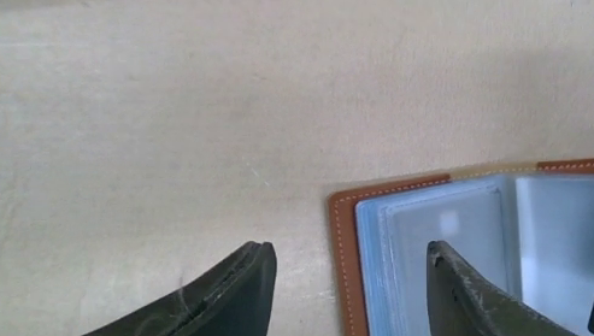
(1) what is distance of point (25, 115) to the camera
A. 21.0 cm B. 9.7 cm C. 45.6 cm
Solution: A
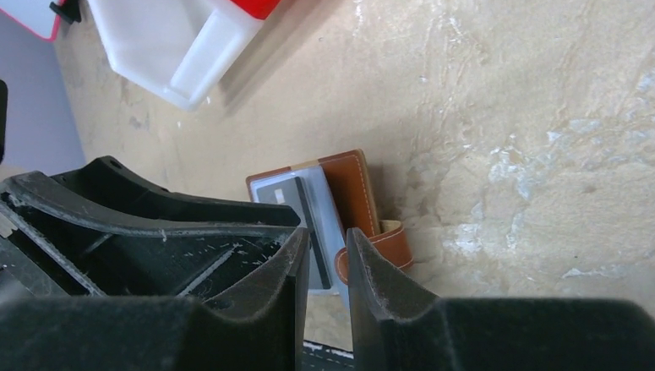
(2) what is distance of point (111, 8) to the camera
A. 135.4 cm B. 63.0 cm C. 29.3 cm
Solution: C
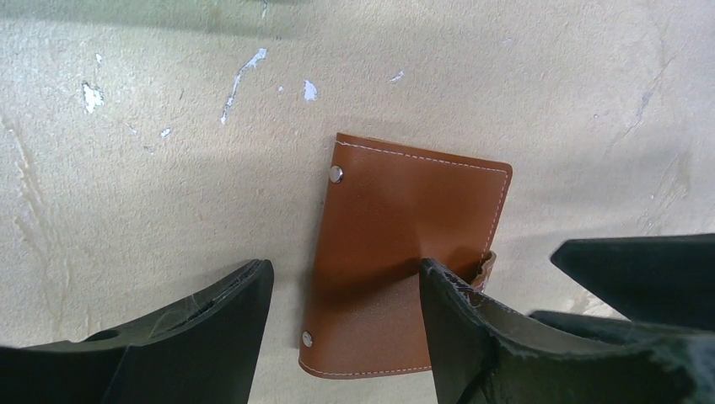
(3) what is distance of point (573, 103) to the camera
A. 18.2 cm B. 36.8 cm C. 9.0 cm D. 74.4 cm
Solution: A
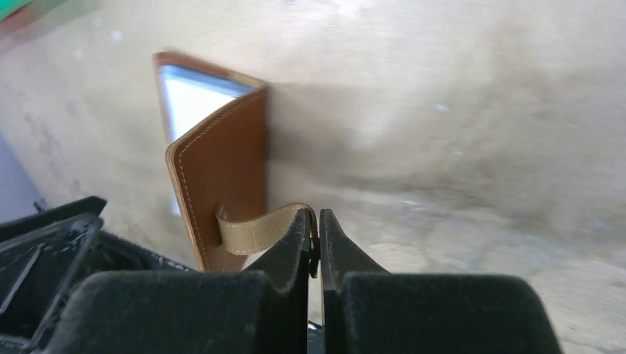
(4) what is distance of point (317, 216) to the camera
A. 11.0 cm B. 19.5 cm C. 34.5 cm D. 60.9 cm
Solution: B
